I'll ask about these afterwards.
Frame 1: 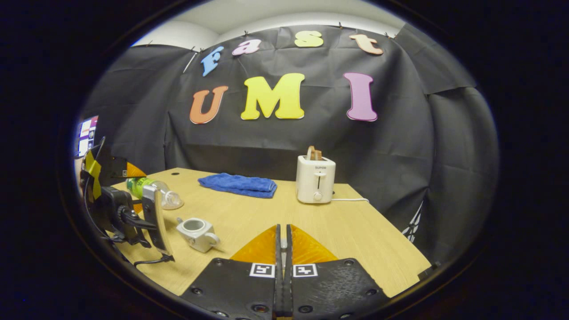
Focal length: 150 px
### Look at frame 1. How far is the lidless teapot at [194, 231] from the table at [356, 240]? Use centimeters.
33.7 centimetres.

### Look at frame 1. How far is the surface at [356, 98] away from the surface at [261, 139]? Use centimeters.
54.2 centimetres.

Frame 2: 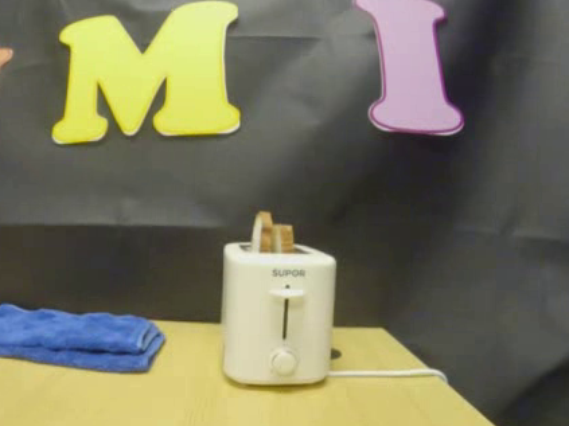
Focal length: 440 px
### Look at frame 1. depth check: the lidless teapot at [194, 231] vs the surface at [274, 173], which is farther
The surface at [274, 173].

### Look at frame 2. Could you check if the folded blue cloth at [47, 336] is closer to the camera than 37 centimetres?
Nope.

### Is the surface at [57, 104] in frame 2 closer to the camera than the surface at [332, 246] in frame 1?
Nope.

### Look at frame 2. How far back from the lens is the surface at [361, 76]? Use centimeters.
66.9 centimetres.

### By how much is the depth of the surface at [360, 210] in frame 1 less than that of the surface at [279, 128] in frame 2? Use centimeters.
27.9 centimetres.

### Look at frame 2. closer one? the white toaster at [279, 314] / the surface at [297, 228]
The white toaster at [279, 314].

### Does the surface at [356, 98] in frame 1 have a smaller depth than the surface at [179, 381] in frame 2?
Nope.

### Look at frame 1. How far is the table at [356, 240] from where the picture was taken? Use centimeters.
25.2 centimetres.

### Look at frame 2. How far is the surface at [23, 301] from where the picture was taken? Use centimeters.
68.9 centimetres.

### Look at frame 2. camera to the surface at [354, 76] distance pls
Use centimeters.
67.0 centimetres.

